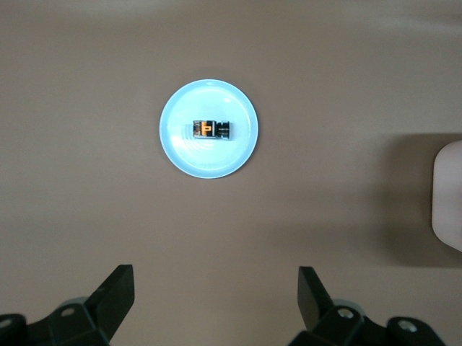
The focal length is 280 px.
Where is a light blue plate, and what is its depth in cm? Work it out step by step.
Location: (206, 99)
Opposite edges: (164, 107), (252, 150)
Apparent span = sqrt((252 - 164)^2 + (150 - 107)^2) = 98 px
Actual span: about 18.5 cm
Distance from the camera = focal length * actual span / apparent span = 280 * 18.5 / 98 = 52.9 cm
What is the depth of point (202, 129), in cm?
50.7
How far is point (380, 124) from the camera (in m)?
0.530
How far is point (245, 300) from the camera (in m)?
0.554
